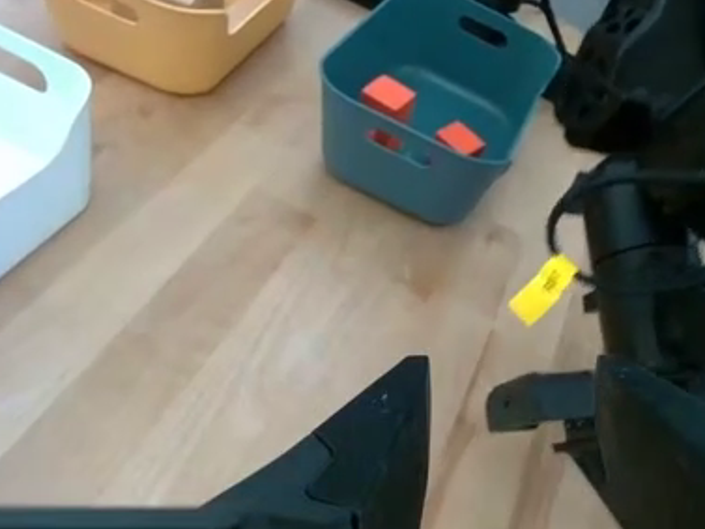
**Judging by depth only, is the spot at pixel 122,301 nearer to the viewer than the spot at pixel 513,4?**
yes

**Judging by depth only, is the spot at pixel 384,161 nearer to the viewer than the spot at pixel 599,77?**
no

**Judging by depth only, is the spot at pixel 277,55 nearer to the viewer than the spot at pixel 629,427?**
no

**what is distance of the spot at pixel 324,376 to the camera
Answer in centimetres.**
35.2 cm

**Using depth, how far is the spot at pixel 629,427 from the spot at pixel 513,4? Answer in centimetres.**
58.1 cm

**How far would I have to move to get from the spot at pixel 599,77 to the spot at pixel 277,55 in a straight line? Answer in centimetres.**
31.4 cm

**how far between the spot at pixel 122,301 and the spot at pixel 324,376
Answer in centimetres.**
11.8 cm

